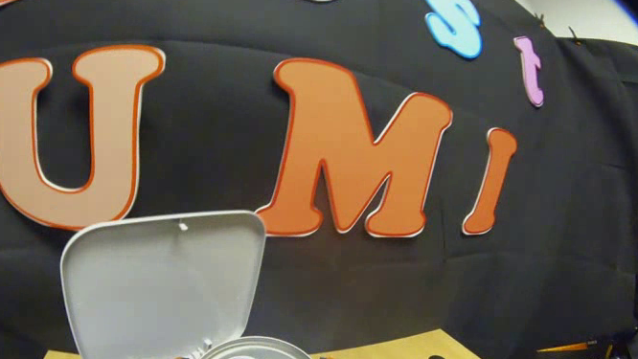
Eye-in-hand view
depth reading for point (133, 53)	33.8 cm
point (415, 73)-to-point (445, 344) depth gap	20.8 cm
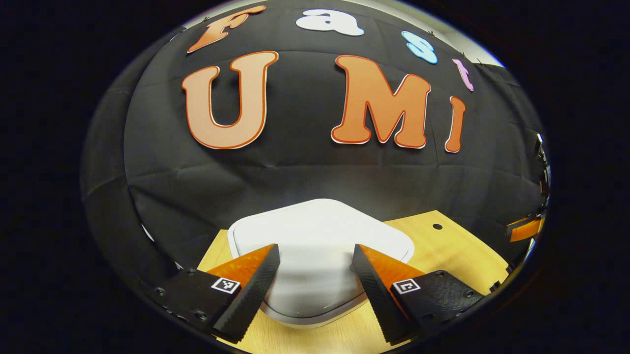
depth reading for point (337, 77)	33.7 cm
